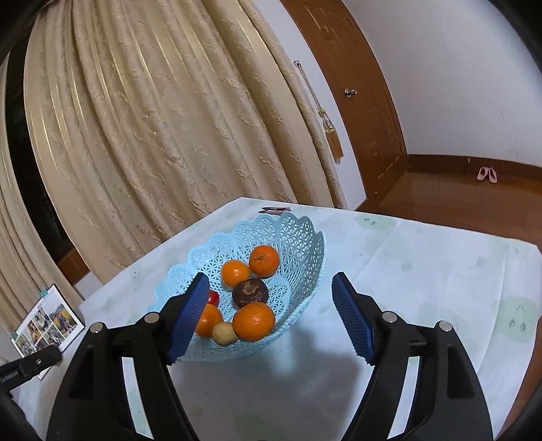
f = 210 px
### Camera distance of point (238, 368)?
15.4 cm

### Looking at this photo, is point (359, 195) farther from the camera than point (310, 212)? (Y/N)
Y

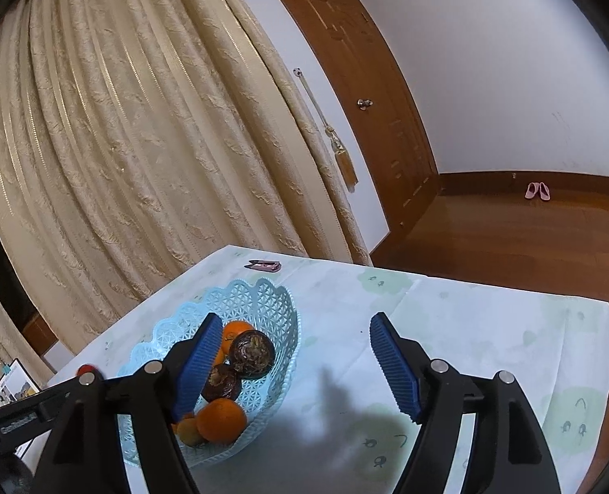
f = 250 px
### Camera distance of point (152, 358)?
22.5 cm

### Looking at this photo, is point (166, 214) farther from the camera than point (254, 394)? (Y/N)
Y

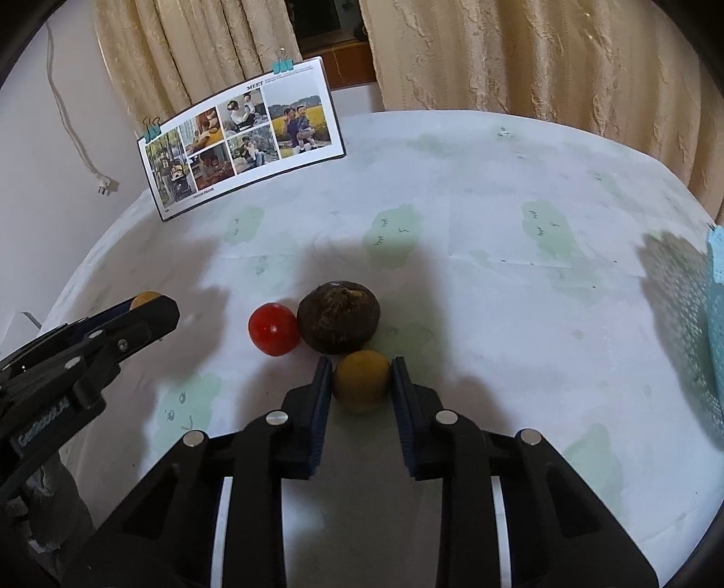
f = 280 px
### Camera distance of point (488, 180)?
22.6 cm

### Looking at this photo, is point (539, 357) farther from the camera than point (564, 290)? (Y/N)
N

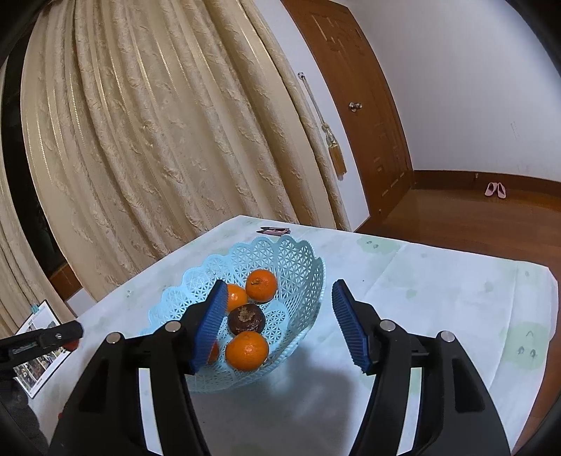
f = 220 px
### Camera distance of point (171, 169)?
62.8 cm

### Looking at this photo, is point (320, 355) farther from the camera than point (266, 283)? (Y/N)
N

